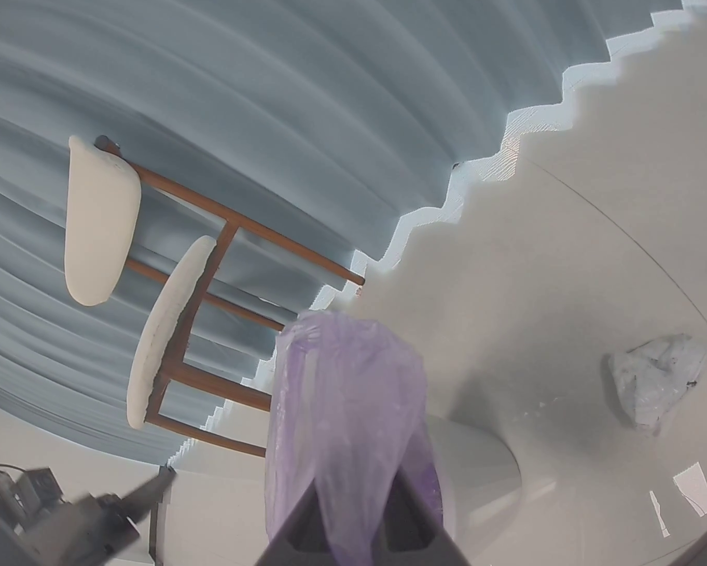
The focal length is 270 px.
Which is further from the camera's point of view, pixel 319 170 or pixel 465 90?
pixel 319 170

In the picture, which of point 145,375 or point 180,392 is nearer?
point 145,375

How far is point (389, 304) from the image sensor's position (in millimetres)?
655

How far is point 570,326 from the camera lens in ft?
1.029

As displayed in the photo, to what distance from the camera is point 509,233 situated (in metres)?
0.469

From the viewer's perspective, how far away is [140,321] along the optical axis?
796 mm

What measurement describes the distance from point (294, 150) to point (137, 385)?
0.538 metres

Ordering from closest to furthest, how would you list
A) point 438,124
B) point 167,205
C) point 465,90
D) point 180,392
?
point 465,90 < point 438,124 < point 167,205 < point 180,392

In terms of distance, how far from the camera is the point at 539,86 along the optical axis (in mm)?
439

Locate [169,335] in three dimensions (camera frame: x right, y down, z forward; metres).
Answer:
(-0.246, 0.064, 0.313)

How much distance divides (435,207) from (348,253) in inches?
11.43

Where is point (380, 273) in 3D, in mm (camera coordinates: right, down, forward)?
(74, -28, 745)

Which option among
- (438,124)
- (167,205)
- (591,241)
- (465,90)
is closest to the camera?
(591,241)

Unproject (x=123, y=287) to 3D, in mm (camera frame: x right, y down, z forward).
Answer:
(-718, -4, 691)

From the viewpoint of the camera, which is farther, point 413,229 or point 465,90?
point 413,229

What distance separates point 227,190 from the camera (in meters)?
0.620

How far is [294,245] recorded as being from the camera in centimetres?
66.1

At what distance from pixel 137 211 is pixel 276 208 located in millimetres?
347

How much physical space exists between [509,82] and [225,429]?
167.9 centimetres

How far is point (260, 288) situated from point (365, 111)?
59.0cm

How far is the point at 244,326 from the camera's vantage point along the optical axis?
920 mm

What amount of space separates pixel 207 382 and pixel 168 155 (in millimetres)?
516

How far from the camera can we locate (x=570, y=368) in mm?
289
